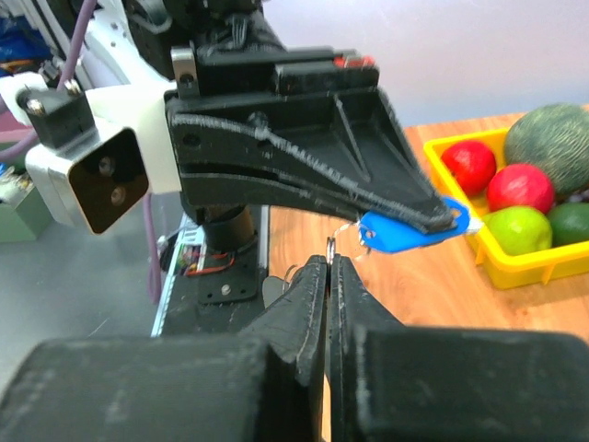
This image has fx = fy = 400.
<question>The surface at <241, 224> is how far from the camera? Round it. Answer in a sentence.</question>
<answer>In camera coordinates, the surface at <241, 224> has a depth of 0.50 metres.</answer>
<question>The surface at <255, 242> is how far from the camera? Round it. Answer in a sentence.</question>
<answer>In camera coordinates, the surface at <255, 242> has a depth of 0.53 metres.</answer>
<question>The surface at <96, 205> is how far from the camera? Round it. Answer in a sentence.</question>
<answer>In camera coordinates, the surface at <96, 205> has a depth of 0.18 metres.</answer>
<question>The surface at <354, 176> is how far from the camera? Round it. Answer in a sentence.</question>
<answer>In camera coordinates, the surface at <354, 176> has a depth of 0.17 metres.</answer>
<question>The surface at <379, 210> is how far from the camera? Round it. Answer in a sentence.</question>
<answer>In camera coordinates, the surface at <379, 210> has a depth of 0.16 metres.</answer>
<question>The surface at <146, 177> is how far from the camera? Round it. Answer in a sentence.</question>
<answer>In camera coordinates, the surface at <146, 177> has a depth of 0.21 metres.</answer>
